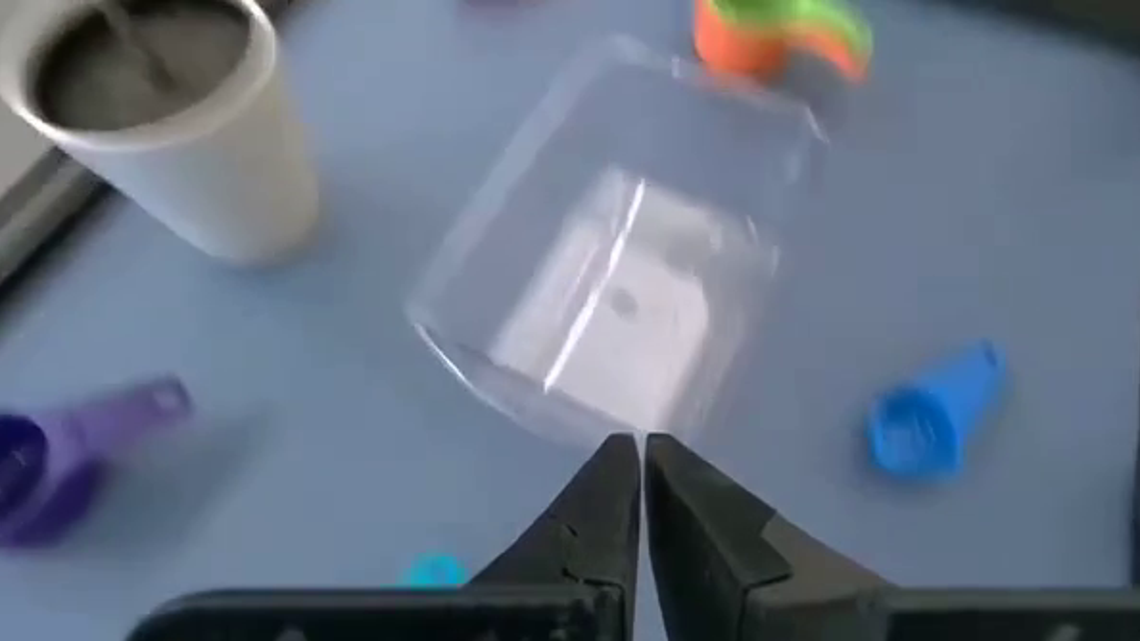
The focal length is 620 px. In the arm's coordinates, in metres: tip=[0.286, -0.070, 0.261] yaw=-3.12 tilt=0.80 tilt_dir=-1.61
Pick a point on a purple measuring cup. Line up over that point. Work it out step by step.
Purple measuring cup: pixel (35, 461)
Going straight down, the gripper lands at: (574, 589)
Error right in the image ≈ -0.305 m
Error up in the image ≈ 0.064 m
Image right, in the arm's axes = (cos(yaw), sin(yaw)) = (cos(-3.12), sin(-3.12)) = (-1.000, -0.022)
Image up, in the arm's axes = (-sin(yaw), cos(yaw)) = (0.022, -1.000)
Move = error right × image right + error up × image up = -0.305 × (-1.000, -0.022) + 0.064 × (0.022, -1.000) = (0.306, -0.057) m
Goal = tip + move = (0.286, -0.070) + (0.306, -0.057) = (0.592, -0.127) m
Length of the move = √(0.306² + (-0.057)²) = 0.311 m
Lined up before moving (within 0.02 m)? 0.311 ≥ 0.02, so no
